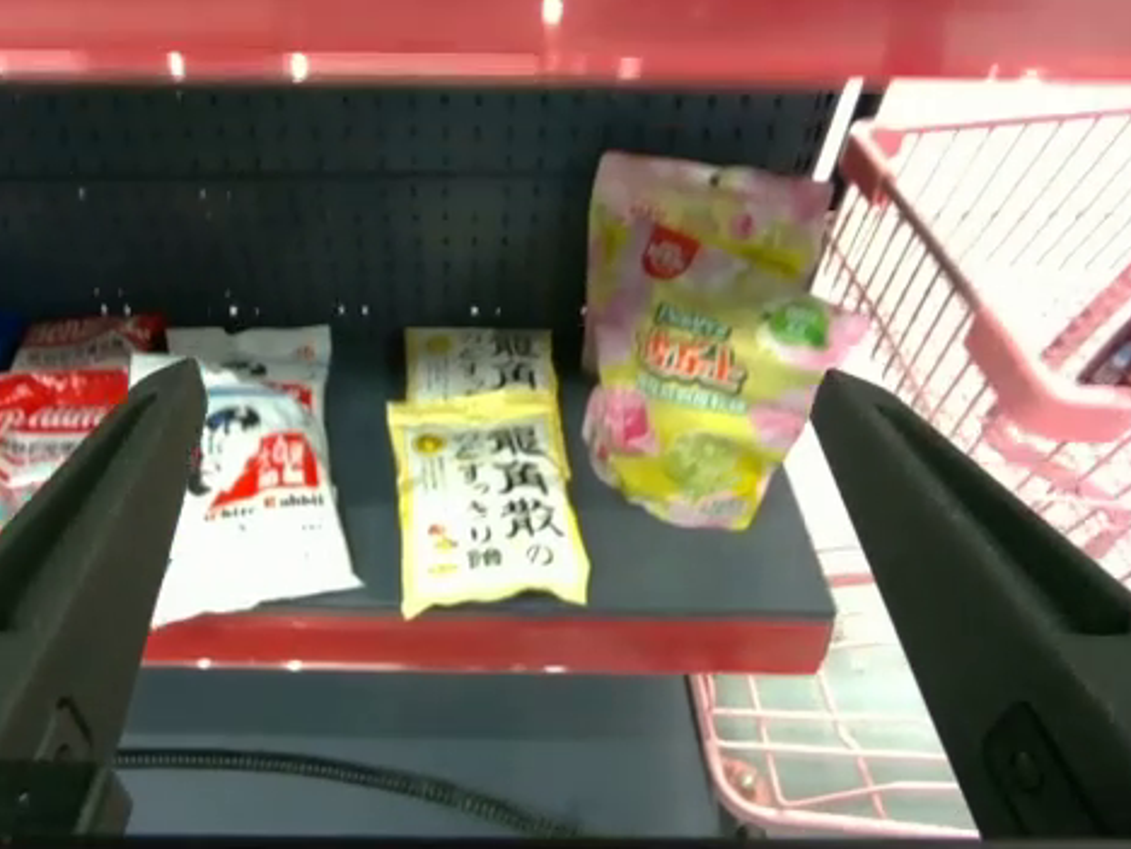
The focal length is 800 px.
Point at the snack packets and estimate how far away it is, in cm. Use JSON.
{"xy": [486, 492], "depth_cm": 49.1}
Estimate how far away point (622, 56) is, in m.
0.220
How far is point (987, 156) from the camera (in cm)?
53.9
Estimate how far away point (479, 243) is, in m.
0.555
